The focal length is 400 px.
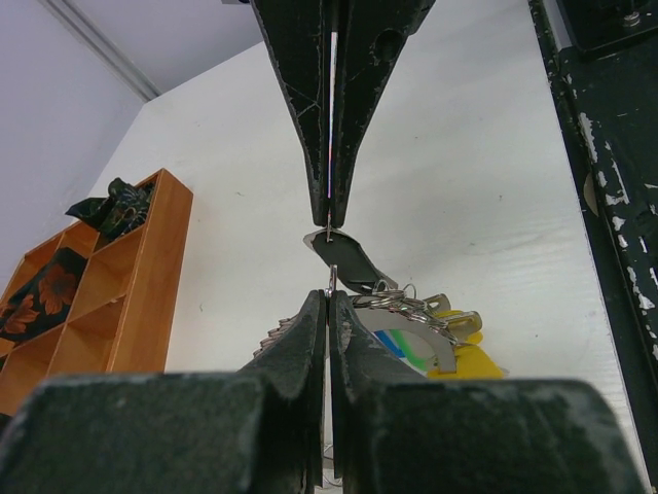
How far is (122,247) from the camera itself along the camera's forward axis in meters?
0.421

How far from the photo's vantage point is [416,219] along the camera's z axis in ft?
0.966

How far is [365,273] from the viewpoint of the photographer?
163 millimetres

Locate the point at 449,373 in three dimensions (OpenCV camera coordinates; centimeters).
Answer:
(4.7, 5.2, 16.6)

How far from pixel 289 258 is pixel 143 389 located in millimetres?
308

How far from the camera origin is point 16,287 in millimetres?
505

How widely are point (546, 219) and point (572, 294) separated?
5.3 centimetres

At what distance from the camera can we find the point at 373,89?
11.8cm

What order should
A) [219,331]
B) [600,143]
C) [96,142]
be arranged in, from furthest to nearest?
[96,142] > [219,331] > [600,143]

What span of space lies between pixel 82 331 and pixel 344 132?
1.222 ft

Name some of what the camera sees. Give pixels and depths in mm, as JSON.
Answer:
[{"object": "green tag", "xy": [413, 350], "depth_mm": 165}]

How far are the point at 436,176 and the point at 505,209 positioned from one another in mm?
64

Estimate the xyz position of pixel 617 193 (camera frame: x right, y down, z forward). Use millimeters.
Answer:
(162, -30, 228)

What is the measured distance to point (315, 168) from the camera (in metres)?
0.140

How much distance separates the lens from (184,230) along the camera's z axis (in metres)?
0.447

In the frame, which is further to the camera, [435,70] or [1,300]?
[1,300]

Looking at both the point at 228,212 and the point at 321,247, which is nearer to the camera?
the point at 321,247

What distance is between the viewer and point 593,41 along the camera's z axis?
11.43 inches
